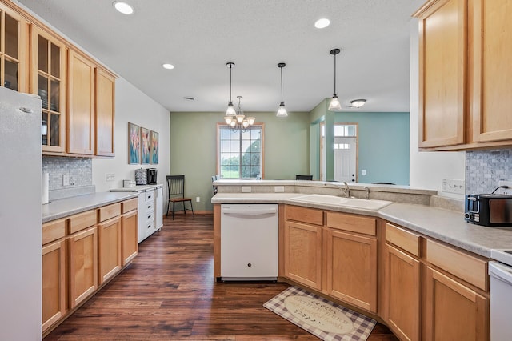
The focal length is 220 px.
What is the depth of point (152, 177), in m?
4.19
